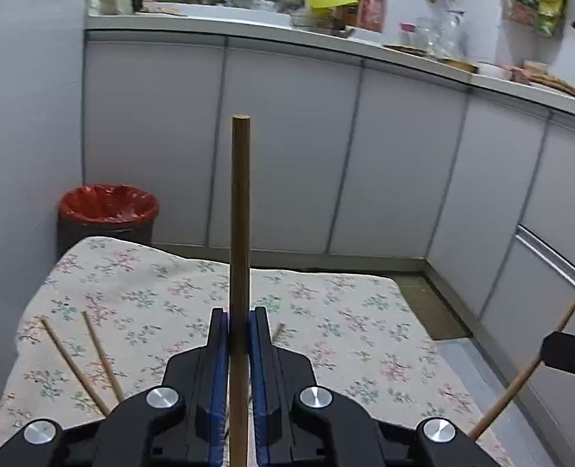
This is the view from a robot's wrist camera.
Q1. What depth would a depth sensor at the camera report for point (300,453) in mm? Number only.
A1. 70

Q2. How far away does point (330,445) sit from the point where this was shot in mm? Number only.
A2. 68

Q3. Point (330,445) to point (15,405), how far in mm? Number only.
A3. 424

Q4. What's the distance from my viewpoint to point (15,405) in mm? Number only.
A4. 326

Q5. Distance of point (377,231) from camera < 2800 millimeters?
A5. Yep.

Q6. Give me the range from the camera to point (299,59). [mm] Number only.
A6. 1031

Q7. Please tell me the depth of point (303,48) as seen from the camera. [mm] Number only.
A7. 1019

